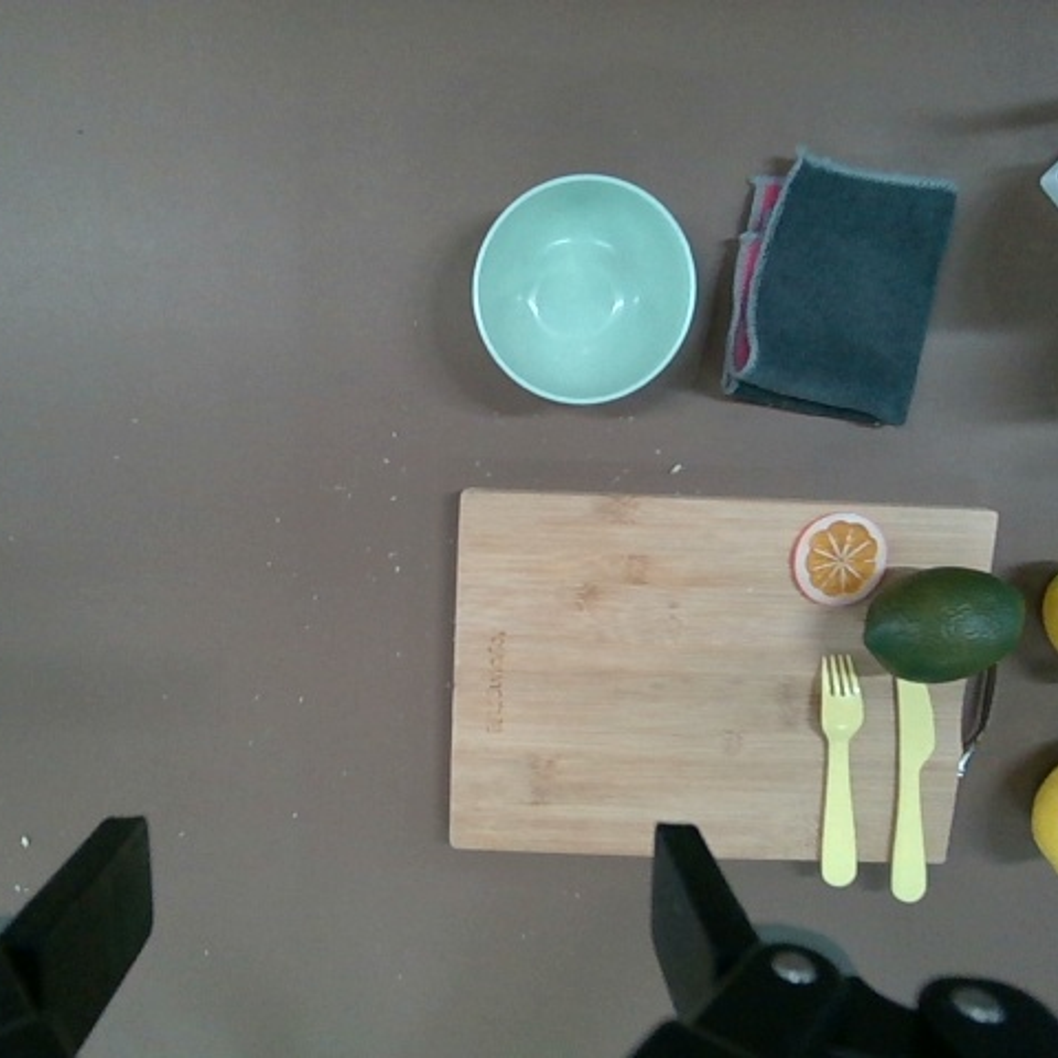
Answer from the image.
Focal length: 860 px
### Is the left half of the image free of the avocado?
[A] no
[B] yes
B

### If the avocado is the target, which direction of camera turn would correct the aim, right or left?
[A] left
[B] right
B

